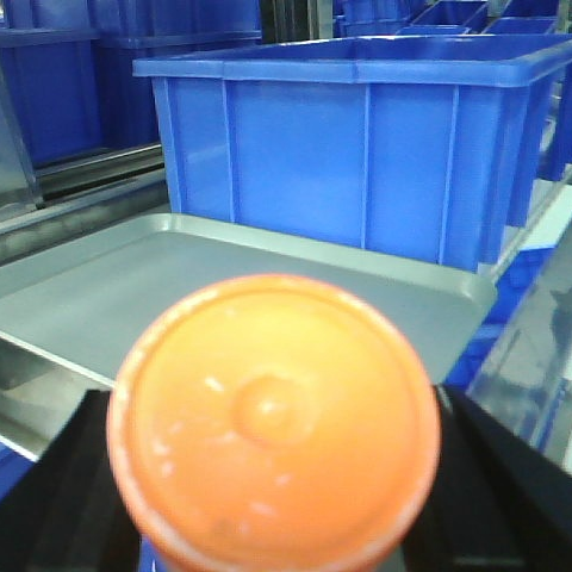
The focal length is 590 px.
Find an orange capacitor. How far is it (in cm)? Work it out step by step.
Pixel: (274, 417)
Edge pixels: (106, 423), (440, 423)
Span in the image = 440 - 106 = 334 px
True span ~ 5.1 cm
Depth = focal length * true span / span in the image = 590 * 5.1 / 334 = 9.0 cm
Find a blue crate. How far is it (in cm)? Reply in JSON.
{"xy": [358, 144], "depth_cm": 47.0}
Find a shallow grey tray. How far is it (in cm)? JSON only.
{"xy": [97, 299], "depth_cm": 45.9}
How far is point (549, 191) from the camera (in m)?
0.67
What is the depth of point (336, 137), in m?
0.48
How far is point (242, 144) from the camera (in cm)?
53.5
